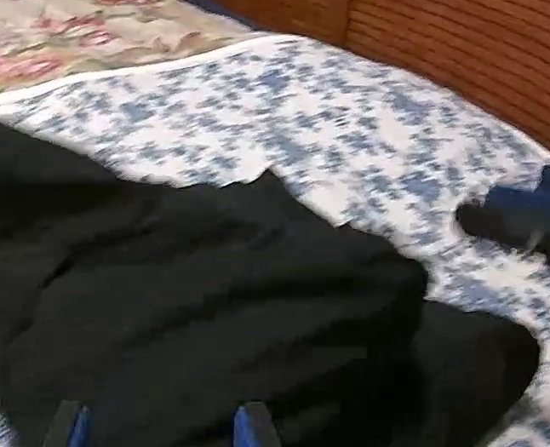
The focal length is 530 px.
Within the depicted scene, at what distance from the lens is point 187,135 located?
0.620 m

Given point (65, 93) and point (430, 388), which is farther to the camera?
point (65, 93)

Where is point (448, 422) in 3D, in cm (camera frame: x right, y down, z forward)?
(9.6, 10.1, 25.7)

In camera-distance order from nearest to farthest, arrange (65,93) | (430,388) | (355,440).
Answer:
(355,440) → (430,388) → (65,93)

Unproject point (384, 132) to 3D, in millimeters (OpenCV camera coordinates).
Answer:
(145, -120, 675)

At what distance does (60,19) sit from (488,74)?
953 millimetres

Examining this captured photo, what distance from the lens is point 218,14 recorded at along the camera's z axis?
1.312m

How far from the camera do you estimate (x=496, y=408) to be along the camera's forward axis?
0.279m

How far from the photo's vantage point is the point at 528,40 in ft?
2.549

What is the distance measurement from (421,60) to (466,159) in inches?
16.12

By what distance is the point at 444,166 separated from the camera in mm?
626

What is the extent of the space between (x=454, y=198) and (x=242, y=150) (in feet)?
0.814

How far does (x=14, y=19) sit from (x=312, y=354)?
1.272 m

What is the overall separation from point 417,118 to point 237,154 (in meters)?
0.278

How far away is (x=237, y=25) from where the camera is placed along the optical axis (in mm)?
1179

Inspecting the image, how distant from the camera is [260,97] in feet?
2.413

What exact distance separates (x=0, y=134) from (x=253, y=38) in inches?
27.51

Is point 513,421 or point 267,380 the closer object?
point 267,380

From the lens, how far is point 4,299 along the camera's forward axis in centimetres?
22.3

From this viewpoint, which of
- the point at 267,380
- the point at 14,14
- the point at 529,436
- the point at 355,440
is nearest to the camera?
the point at 267,380

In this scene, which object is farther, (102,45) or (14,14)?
(14,14)

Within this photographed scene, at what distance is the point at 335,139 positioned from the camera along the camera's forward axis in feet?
2.161

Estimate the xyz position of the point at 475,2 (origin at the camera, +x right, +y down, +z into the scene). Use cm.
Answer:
(37.3, -39.6, 84.1)
